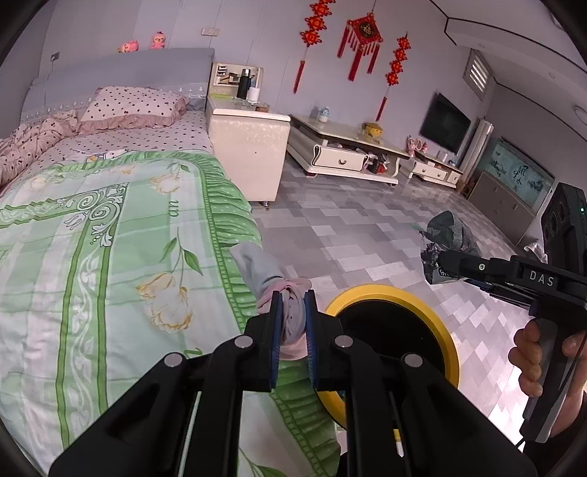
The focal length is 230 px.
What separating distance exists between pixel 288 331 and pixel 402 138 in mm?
3676

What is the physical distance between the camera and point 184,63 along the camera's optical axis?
1.305 meters

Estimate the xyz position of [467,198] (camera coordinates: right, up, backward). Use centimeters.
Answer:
(365.5, 85.0, -370.9)

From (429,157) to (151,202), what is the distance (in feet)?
12.944

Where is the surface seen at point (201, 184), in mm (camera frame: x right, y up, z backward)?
(-235, 140, -541)

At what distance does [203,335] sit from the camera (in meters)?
0.271

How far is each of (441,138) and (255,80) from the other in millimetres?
3431

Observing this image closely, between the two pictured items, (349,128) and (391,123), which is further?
(391,123)

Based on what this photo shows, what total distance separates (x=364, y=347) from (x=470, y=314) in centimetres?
167.8

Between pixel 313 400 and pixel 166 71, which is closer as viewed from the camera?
pixel 313 400

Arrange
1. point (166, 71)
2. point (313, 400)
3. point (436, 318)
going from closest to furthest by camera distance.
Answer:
point (313, 400)
point (436, 318)
point (166, 71)

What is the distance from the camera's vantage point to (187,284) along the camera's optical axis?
1.058 ft

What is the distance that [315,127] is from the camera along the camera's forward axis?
6.175ft

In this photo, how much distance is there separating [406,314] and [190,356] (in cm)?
37.4

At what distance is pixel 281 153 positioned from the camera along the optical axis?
1283mm

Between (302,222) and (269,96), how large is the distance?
4.934 feet

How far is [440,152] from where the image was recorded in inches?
136.32

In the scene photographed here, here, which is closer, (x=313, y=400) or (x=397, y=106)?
(x=313, y=400)

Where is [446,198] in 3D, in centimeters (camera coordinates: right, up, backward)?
(254.0, 66.5, -313.1)

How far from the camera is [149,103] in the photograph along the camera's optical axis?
1.084 meters

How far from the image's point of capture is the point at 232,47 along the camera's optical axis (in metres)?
1.523

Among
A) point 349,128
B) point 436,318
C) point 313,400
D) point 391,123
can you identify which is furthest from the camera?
point 391,123

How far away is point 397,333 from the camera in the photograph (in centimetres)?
39.7
